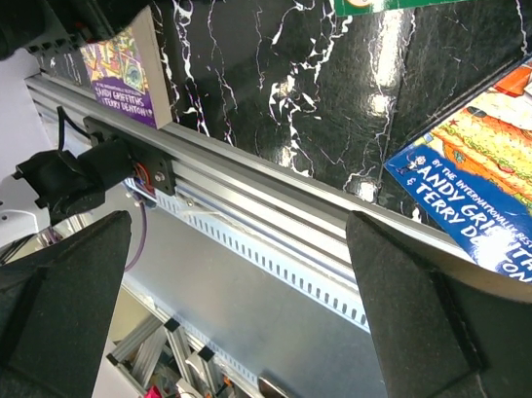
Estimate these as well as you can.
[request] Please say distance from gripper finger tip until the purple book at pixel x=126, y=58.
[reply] 318 mm
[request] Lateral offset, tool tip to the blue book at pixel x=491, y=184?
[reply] right 148 mm
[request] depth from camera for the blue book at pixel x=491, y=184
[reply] 221 mm
